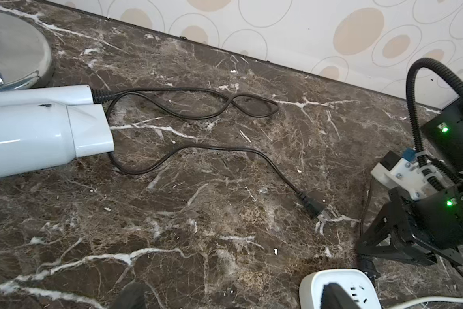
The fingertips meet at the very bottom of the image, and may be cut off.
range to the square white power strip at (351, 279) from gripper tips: 29.6 cm
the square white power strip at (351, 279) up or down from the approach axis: down
